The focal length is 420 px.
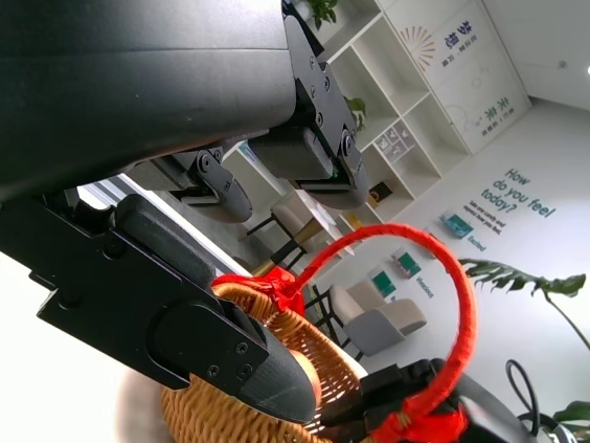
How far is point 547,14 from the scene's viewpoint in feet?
9.849

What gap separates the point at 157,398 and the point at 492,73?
13.828 feet

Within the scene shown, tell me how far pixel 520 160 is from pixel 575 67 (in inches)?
31.86

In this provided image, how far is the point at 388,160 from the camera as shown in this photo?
13.738 feet

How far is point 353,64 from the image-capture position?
388.5 cm

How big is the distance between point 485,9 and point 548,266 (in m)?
2.231

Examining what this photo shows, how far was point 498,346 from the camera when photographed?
9.141 ft

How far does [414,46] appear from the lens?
141.82 inches

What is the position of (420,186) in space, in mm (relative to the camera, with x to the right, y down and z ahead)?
(1264, -349, 4209)

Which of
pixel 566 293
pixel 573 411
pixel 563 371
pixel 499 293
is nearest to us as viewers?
pixel 573 411

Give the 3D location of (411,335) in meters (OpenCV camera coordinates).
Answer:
(0.932, 0.913, 3.303)

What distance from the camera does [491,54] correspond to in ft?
12.170

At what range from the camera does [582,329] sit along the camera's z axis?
8.260ft

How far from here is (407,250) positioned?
3.860m

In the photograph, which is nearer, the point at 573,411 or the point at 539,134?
the point at 573,411

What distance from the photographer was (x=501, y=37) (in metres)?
3.629

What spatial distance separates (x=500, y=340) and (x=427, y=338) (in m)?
0.551

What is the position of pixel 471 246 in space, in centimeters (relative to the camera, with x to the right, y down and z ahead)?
(146.2, 20.9, 344.0)

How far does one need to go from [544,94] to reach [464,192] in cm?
109.7

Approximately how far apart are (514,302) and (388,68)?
2356mm

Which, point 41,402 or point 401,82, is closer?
point 41,402

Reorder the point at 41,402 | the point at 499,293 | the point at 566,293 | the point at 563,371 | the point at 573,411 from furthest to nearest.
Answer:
the point at 499,293
the point at 563,371
the point at 566,293
the point at 573,411
the point at 41,402

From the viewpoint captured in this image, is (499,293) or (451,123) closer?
(499,293)
